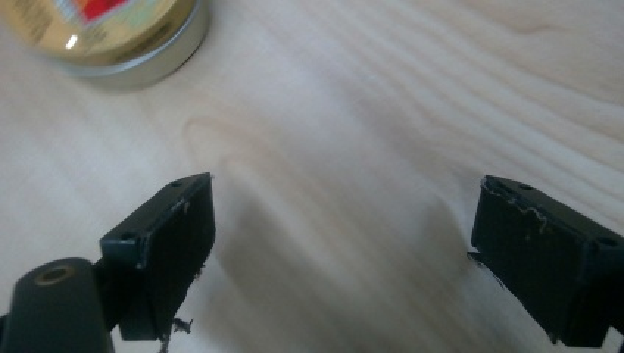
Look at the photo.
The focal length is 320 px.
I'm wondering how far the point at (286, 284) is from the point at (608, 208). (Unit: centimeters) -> About 11.2 centimeters.
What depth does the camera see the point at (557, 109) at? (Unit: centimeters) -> About 11.9 centimeters.
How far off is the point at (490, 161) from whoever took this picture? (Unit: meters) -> About 0.114 meters.
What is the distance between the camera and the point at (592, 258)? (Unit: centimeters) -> About 5.9 centimeters.
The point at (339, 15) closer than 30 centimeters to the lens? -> Yep.
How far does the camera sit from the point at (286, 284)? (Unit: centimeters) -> About 10.4 centimeters.
